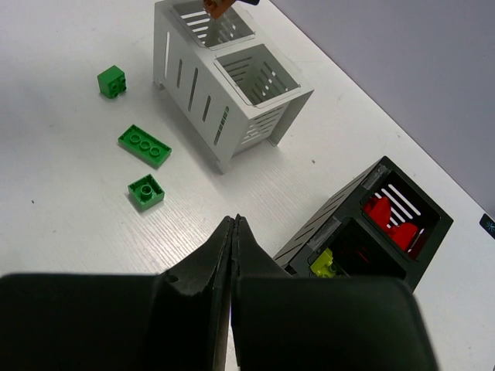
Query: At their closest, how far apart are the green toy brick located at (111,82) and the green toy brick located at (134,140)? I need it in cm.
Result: 5.7
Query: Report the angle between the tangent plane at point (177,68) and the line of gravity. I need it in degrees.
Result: 2
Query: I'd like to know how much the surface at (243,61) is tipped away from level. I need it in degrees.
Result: 90
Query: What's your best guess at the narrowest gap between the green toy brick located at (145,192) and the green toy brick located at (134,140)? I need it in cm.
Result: 1.9
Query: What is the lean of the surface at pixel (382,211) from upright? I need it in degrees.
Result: 58
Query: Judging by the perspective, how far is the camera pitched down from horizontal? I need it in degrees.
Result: 60
